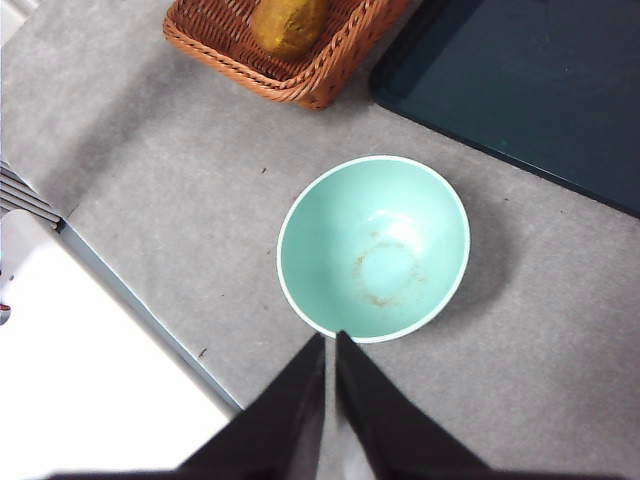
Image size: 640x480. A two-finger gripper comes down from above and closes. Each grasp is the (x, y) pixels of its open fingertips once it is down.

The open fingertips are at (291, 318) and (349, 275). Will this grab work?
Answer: Yes

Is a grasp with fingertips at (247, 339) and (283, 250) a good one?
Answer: No

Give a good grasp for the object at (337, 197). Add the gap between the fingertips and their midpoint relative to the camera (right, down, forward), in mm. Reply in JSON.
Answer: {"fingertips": [[338, 374], [372, 274]], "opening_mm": 67, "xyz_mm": [18, 54, 286]}

